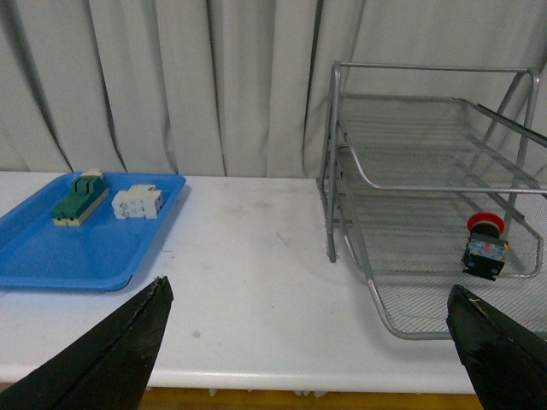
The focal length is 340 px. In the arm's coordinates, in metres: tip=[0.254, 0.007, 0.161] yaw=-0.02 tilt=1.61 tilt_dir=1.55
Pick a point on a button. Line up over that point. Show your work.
Button: at (485, 248)
Where the gripper would land: below the picture
Offset right in the picture ≈ 0.218 m
Offset up in the picture ≈ 0.215 m
Picture right, in the arm's axes = (cos(yaw), sin(yaw)) = (cos(-0.02), sin(-0.02)) = (1.000, -0.020)
Picture up, in the arm's axes = (-sin(yaw), cos(yaw)) = (0.020, 1.000)
Move = offset right × picture right + offset up × picture up = 0.218 × (1.000, -0.020) + 0.215 × (0.020, 1.000) = (0.222, 0.211) m
New position = tip + move = (0.254, 0.007) + (0.222, 0.211) = (0.476, 0.218) m
Length of the move = √(0.222² + 0.211²) = 0.306 m
Already lined up (within 0.02 m)? 0.306 ≥ 0.02, so no
